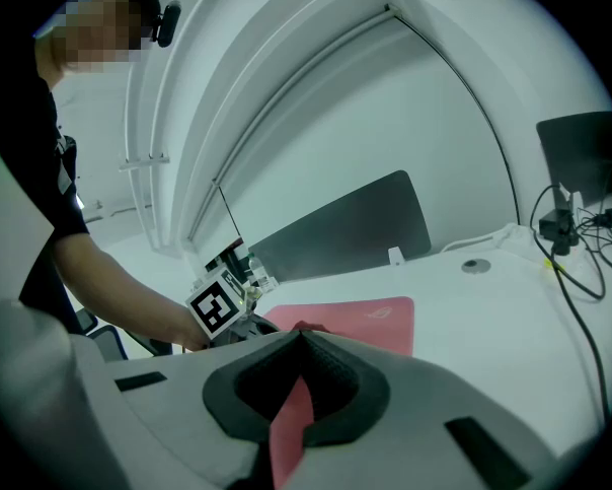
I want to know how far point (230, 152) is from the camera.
1040 millimeters
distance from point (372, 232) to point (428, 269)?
182 millimeters
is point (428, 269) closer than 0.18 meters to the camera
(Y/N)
N
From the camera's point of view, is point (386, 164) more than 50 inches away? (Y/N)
N
